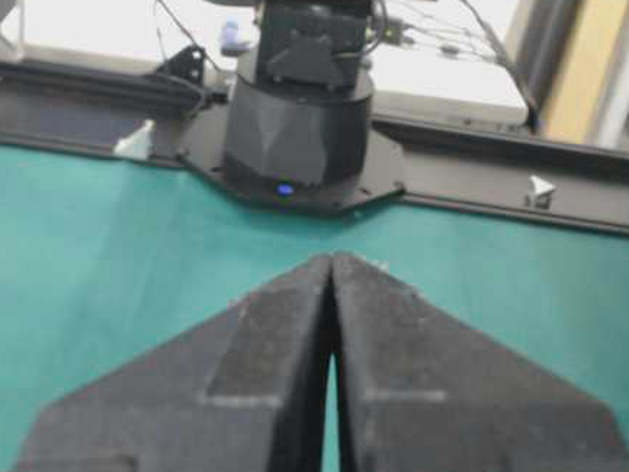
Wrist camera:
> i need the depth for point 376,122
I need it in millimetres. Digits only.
870
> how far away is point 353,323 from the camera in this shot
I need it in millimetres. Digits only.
115
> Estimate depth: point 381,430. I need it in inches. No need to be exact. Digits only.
3
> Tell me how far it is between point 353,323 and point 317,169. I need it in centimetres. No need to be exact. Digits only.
64
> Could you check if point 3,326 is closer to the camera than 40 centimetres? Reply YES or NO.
NO
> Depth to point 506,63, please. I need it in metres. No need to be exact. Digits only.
1.16
